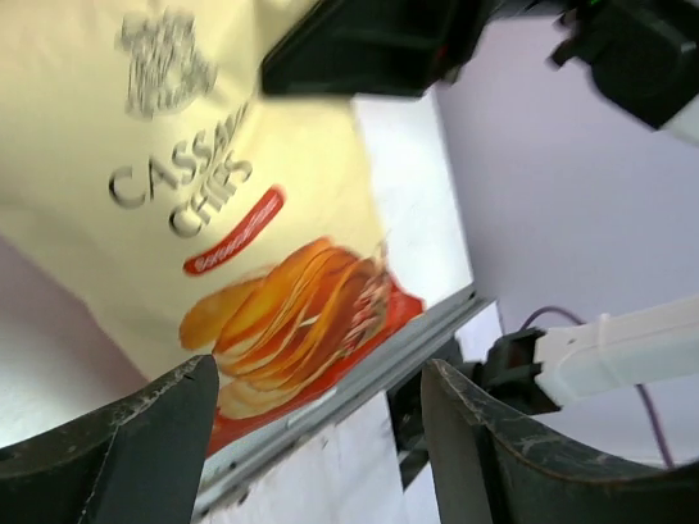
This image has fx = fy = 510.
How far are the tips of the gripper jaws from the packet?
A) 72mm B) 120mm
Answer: A
